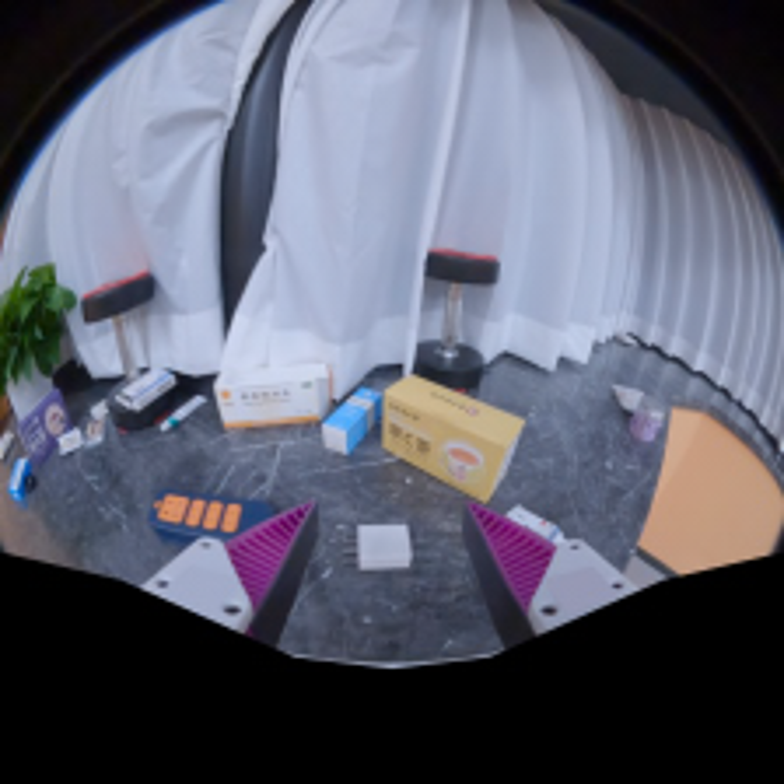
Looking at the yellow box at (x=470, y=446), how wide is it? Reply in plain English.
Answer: Looks like 10.9 centimeters.
